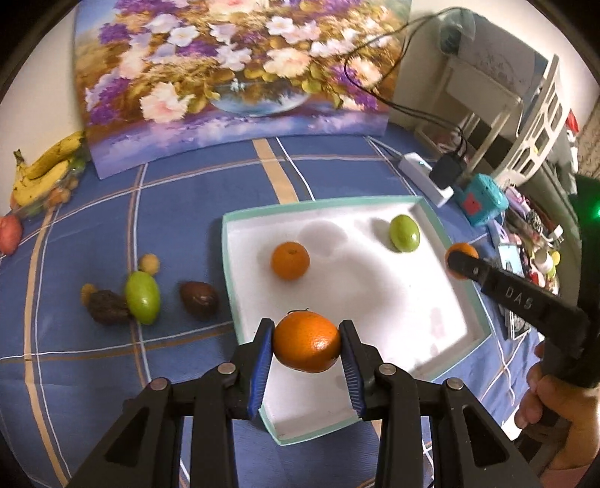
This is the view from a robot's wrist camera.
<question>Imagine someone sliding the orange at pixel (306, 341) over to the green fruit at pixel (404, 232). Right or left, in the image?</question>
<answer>right</answer>
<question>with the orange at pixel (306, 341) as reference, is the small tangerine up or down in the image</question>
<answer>up</answer>
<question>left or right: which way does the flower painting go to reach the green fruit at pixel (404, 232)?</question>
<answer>right</answer>
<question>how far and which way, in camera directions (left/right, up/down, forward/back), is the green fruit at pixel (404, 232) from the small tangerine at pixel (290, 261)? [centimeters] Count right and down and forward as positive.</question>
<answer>13.5, -3.5, 4.6</answer>
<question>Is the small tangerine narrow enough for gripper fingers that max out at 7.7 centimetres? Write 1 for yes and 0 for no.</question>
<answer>1</answer>
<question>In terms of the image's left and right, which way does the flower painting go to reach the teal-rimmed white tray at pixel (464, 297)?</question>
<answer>right</answer>
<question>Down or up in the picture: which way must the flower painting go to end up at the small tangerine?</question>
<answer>down</answer>
